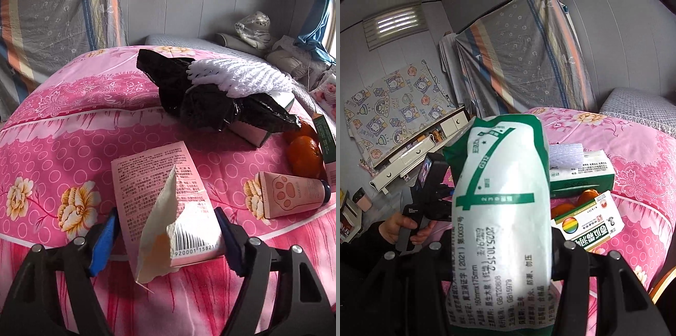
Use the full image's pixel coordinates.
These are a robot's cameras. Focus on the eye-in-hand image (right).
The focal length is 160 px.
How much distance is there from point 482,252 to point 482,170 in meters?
0.039

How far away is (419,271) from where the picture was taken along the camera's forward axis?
52mm

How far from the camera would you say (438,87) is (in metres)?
2.258

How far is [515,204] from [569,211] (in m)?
0.162

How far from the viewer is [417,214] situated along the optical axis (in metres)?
0.232

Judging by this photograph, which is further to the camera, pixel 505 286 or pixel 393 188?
pixel 393 188

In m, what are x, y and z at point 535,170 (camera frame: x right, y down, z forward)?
(0.014, 0.001, 0.082)

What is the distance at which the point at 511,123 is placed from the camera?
3.71 inches

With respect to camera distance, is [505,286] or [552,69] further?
[552,69]

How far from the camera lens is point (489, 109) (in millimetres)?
2170

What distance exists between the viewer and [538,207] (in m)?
0.076

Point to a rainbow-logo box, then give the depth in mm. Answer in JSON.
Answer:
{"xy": [590, 225], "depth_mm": 192}

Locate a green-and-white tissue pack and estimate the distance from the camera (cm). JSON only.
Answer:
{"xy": [501, 220], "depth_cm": 7.0}

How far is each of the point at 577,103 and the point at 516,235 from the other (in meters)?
1.582

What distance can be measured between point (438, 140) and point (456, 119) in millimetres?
468

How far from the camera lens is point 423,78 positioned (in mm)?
2007

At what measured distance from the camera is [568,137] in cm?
48.2

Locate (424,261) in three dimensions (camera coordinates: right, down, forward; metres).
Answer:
(-0.040, 0.045, 0.059)

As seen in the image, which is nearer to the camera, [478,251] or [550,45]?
[478,251]
